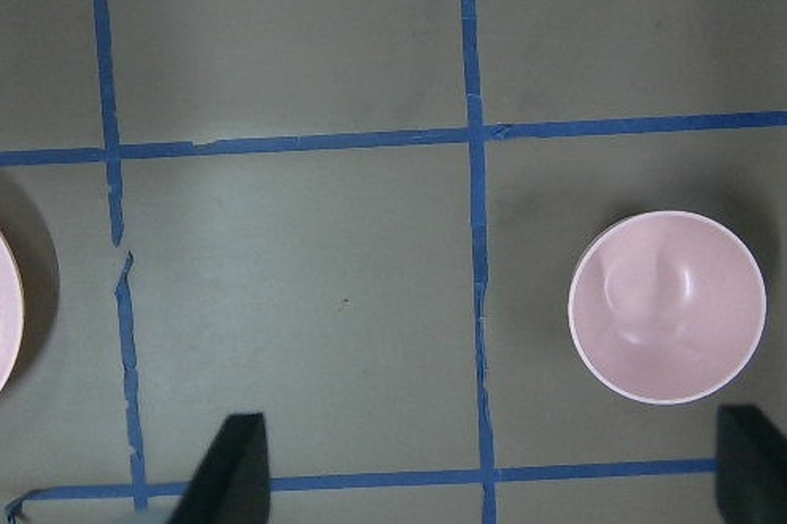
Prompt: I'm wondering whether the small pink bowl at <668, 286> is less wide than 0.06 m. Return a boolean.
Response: False

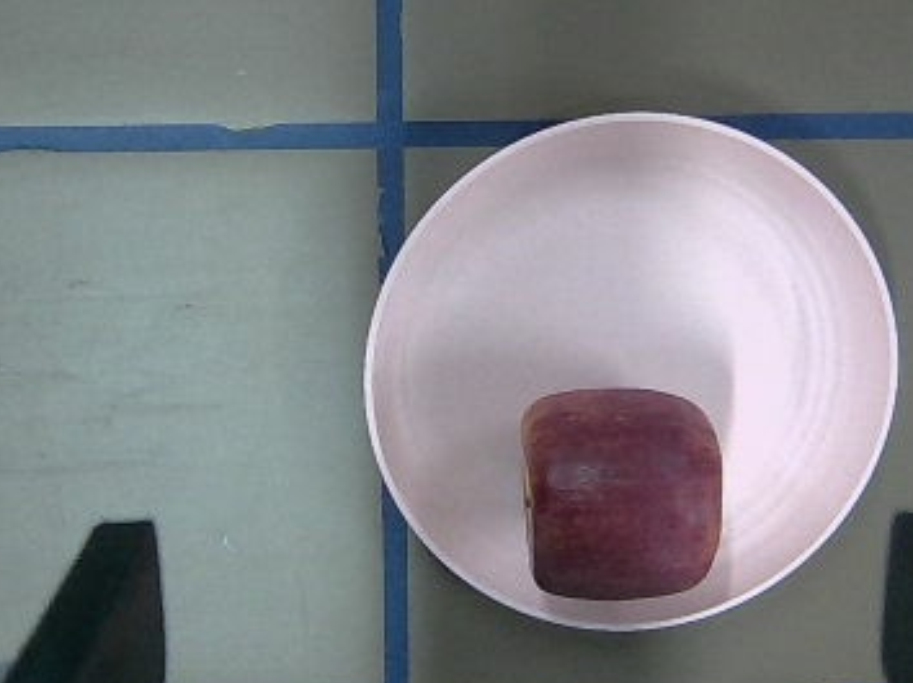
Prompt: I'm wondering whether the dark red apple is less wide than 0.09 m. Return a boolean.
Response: True

